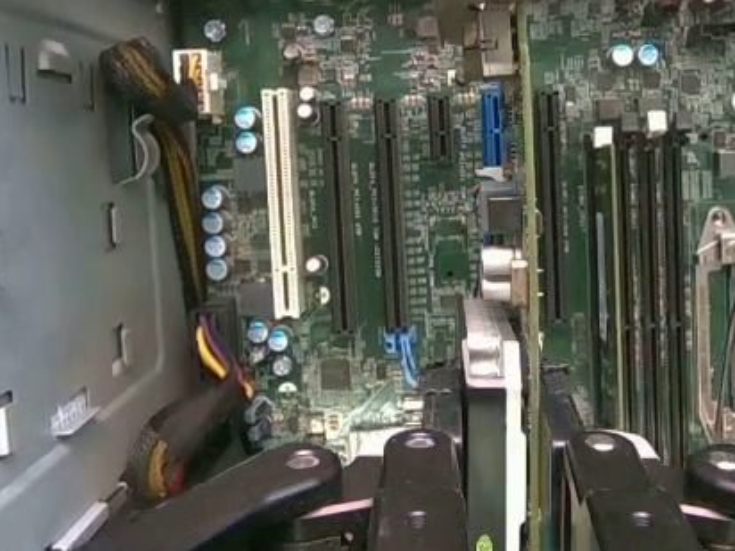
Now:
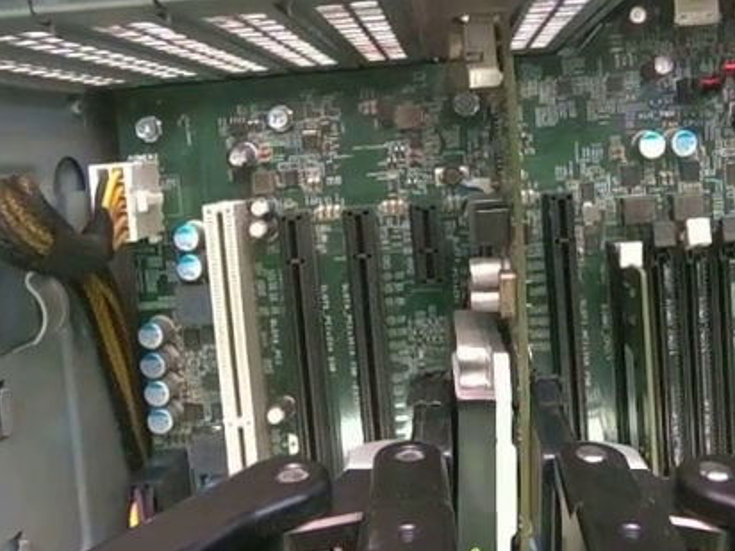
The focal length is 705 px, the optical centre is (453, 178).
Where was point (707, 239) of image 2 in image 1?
[663, 127]
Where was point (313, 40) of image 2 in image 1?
out of view
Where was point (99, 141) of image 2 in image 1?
[172, 39]
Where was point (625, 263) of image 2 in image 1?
[598, 144]
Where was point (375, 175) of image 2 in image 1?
[399, 74]
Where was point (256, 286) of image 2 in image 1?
[298, 162]
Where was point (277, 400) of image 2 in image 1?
[313, 256]
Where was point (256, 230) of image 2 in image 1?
[303, 112]
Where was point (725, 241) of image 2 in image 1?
[677, 130]
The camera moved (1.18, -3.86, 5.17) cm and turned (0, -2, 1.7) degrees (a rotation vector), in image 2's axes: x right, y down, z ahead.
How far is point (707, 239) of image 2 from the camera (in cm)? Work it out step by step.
In image 1: (663, 127)
Lens distortion: small
With the camera's turn undone = (663, 127) rotated by (0, 2, -1.7) degrees = (688, 120)
Disparity in y = 120 - 239 = -119 px
Pixels from centre = 120 - 178 = -58 px
Depth = (focal length × move down - pixels from centre × move ahead) / disparity = (705 × (-3.86) - (-58) × 5.17) / (-119) = (-2721.3 - (-299.86)) / (-119) = -2421.44 / (-119) = 20.3 cm
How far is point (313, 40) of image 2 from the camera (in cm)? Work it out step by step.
In image 1: out of view, so can't triangulate
Depth by eye ≈ 16.2 cm
